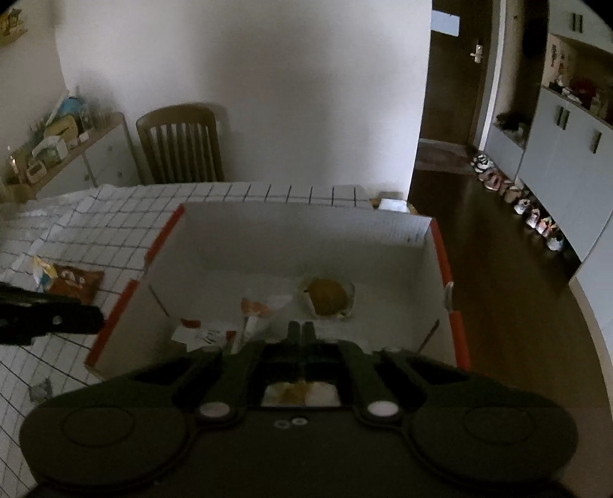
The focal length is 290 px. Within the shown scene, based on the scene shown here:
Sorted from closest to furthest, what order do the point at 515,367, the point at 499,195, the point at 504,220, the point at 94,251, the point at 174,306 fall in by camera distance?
the point at 174,306
the point at 94,251
the point at 515,367
the point at 504,220
the point at 499,195

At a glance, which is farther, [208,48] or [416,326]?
[208,48]

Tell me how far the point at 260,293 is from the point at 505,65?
2.80 m

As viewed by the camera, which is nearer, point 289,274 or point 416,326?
point 416,326

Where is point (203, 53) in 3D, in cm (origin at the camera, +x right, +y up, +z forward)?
(-36.2, 77.4, 80.9)

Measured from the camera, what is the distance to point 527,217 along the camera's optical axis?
5.152 ft

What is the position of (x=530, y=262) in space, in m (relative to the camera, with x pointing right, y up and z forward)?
(1.405, -0.010, 1.328)

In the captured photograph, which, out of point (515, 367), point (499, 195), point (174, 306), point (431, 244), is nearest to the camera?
point (431, 244)

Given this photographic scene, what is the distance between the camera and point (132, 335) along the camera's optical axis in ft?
0.71

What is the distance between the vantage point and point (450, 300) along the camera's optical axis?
201 mm

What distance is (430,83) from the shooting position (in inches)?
77.87

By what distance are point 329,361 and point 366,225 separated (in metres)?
0.21

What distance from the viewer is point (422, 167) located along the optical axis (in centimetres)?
205.8

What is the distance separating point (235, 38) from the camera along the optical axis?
0.77 metres

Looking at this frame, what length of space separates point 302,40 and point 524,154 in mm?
1886

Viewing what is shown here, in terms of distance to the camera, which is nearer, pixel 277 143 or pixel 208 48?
pixel 208 48

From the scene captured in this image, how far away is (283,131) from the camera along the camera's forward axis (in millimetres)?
1042

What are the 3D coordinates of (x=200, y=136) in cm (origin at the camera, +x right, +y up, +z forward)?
(-39.9, 49.5, 100.4)

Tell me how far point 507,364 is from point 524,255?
82.4 cm

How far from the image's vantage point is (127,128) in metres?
1.03

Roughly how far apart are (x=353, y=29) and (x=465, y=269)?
1.24 metres

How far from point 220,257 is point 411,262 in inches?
8.97

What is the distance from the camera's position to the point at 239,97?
94.3 cm
